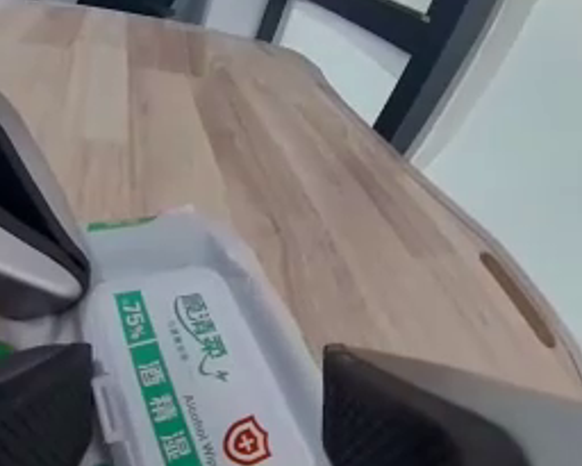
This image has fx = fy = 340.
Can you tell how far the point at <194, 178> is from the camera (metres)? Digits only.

0.265

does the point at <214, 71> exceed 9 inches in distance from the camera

Yes.

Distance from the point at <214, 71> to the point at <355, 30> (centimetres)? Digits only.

76.1

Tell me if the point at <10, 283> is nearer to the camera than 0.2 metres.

Yes.

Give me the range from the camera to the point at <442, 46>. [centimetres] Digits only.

69.2

